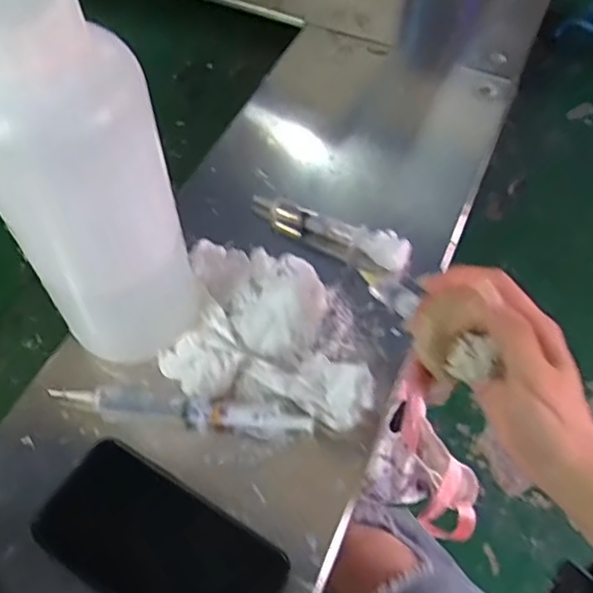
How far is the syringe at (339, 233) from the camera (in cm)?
49.2
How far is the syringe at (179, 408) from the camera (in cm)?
40.4
